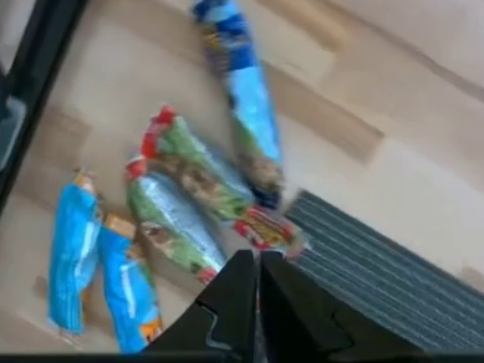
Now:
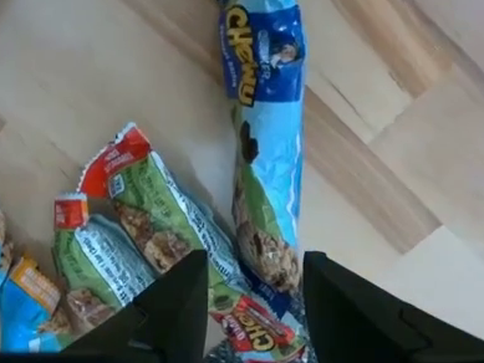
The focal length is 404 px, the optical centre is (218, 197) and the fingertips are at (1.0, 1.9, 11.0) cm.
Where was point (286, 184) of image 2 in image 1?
[257, 118]
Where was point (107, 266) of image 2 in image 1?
[162, 202]
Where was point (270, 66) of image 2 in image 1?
[232, 50]
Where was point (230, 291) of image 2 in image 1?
[245, 204]
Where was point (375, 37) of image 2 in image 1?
[301, 23]
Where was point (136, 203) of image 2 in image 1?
[173, 150]
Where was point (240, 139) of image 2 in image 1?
[227, 99]
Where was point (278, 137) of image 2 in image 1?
[246, 90]
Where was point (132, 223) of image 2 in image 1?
[172, 164]
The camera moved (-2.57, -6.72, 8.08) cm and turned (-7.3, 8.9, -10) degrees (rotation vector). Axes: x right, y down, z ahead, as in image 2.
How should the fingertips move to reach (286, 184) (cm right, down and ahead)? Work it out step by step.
Same point in image 1: (257, 118)
Lens distortion: small
Corrected for the turn = (257, 118) rotated by (7.3, -8.9, 10) degrees = (213, 66)
Disparity in y = 66 - 184 = -118 px
Pixels from centre = 66 - 197 = -131 px
Depth = (focal length × move down - pixels from centre × move ahead) / disparity = (404 × (-6.72) - (-131) × 8.08) / (-118) = (-2714.88 - (-1058.48)) / (-118) = -1656.4 / (-118) = 14.0 cm
Right of the camera = (x - centre x) × depth / focal length = (286 - 218) × 14.0 / 404 = 2.4 cm
Down from the camera = (y - centre y) × depth / focal length = (184 - 197) × 14.0 / 404 = -0.5 cm
Offset = (right, down, depth) - fingertips = (2.4, -0.5, 14.0) - (1.0, 1.9, 11.0) = (1.4, -2.4, 3.0) cm
Between the fingers? no
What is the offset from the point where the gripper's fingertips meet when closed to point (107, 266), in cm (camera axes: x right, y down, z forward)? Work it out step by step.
Same point in image 1: (162, 202)
Lens distortion: small
Corrected for the turn = (162, 202) rotated by (7.3, -8.9, 10) degrees = (100, 134)
Disparity in y = 134 - 266 = -132 px
Pixels from centre = 134 - 197 = -63 px
Depth = (focal length × move down - pixels from centre × move ahead) / disparity = (404 × (-6.72) - (-63) × 8.08) / (-132) = (-2714.88 - (-509.04)) / (-132) = -2205.84 / (-132) = 16.7 cm
Right of the camera = (x - centre x) × depth / focal length = (107 - 218) × 16.7 / 404 = -4.6 cm
Down from the camera = (y - centre y) × depth / focal length = (266 - 197) × 16.7 / 404 = 2.9 cm
Offset = (right, down, depth) - fingertips = (-4.6, 2.9, 16.7) - (1.0, 1.9, 11.0) = (-5.6, 1.0, 5.7) cm
Between the fingers? no
